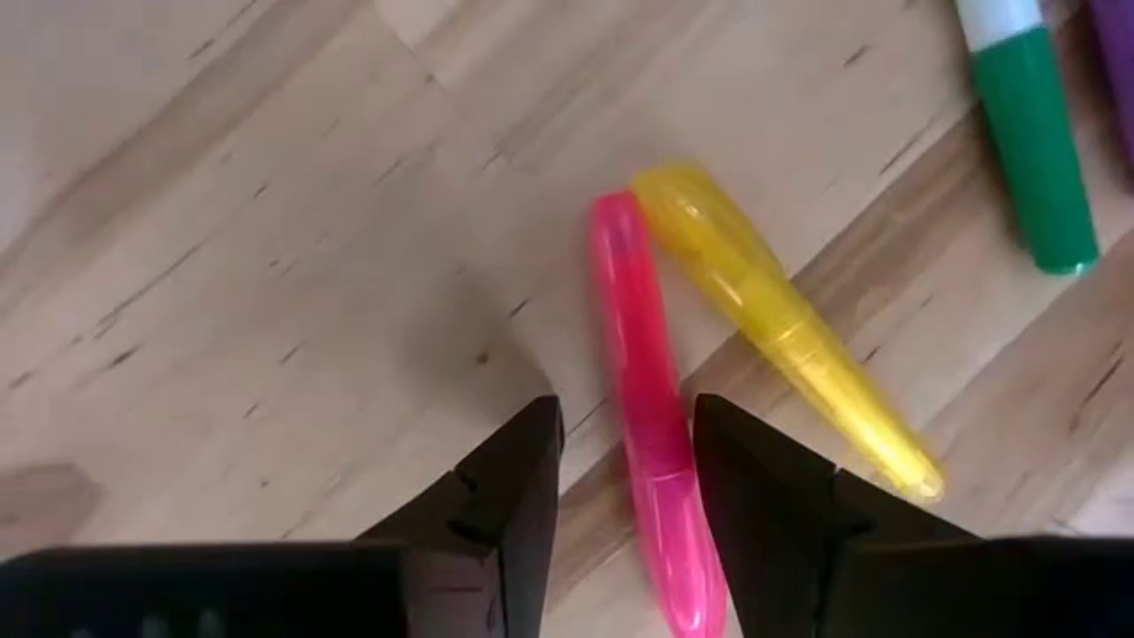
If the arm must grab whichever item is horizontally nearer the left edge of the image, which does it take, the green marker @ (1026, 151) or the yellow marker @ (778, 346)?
the yellow marker
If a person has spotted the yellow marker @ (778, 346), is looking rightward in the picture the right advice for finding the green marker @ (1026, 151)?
yes
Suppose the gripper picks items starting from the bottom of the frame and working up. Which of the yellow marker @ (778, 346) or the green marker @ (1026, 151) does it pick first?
the yellow marker
